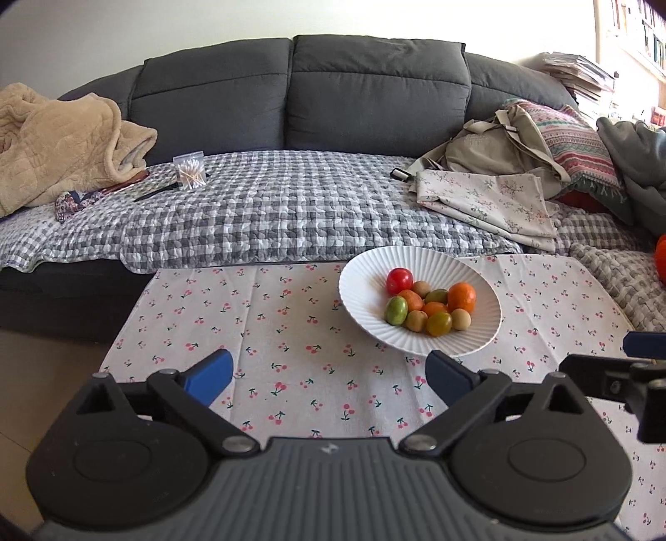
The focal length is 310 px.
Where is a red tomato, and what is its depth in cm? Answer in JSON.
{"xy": [398, 280], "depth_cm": 40.5}
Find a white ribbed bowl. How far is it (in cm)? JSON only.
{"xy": [364, 295], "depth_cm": 39.8}
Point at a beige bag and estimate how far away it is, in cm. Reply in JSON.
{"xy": [507, 143], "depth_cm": 69.1}
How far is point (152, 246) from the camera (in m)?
0.498
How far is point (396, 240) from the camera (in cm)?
50.8
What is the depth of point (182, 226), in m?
0.507
